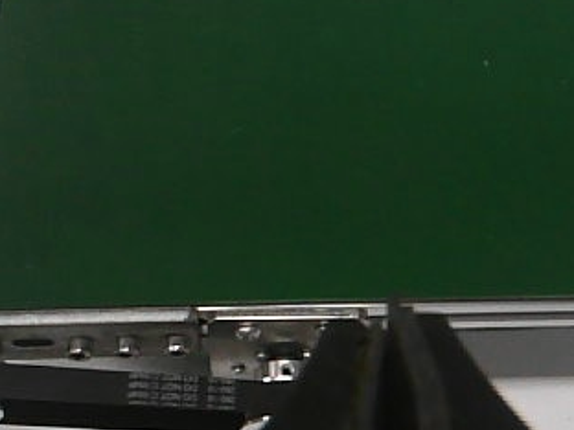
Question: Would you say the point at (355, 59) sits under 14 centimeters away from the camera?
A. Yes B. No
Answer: B

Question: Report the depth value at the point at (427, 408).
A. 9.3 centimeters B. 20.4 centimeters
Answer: A

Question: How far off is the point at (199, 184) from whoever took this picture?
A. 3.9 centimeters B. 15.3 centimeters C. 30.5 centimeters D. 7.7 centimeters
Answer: C

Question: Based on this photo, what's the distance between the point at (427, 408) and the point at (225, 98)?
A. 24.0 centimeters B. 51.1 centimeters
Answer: A

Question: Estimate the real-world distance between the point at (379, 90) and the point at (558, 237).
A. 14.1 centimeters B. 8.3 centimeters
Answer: B

